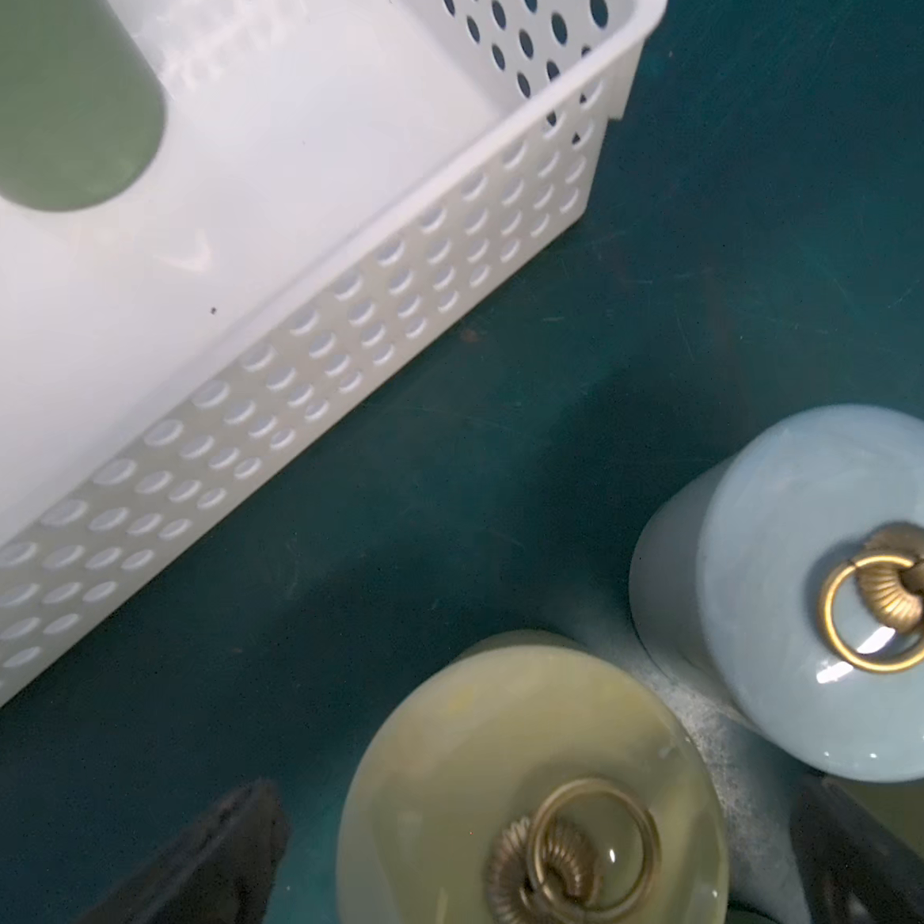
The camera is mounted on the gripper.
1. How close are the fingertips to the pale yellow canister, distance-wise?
roughly 0.010m
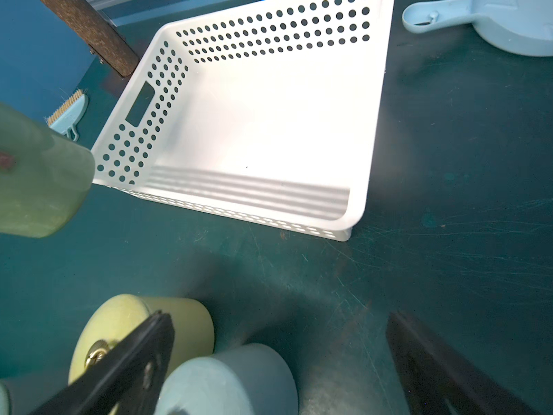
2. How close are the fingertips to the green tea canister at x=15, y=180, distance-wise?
roughly 0.193m
